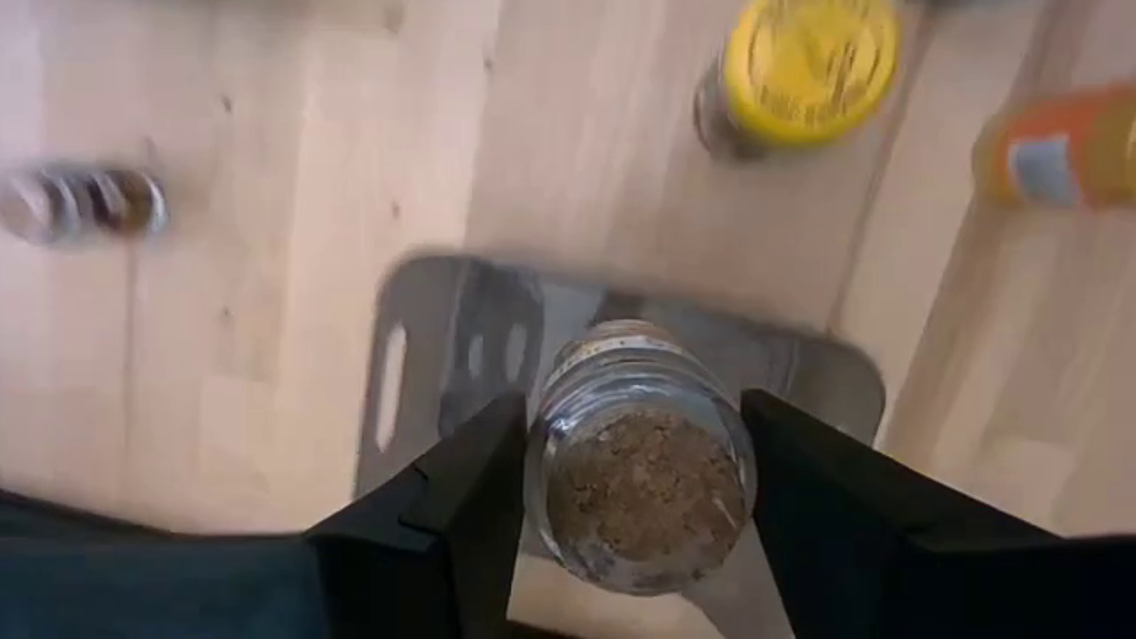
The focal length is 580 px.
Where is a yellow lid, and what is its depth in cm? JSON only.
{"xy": [810, 47], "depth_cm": 16.1}
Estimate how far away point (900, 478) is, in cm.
7.0
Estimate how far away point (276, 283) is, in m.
0.311
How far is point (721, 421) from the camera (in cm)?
8.5
